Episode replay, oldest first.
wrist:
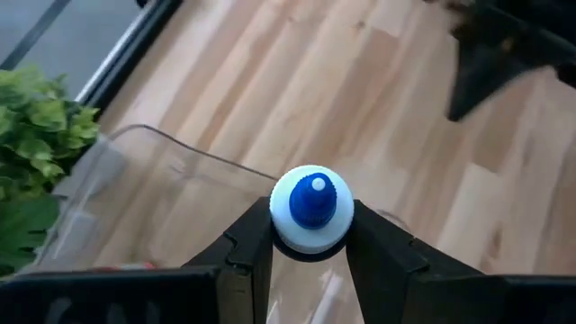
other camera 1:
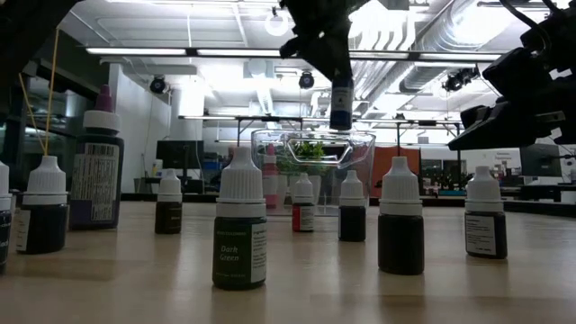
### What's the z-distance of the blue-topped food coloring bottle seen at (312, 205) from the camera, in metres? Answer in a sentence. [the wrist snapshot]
It's roughly 0.080 m from the lens.

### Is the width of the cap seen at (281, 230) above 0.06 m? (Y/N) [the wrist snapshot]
N

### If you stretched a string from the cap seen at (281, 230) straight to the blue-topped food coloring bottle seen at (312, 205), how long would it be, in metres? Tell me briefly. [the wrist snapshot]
Around 0.015 m.

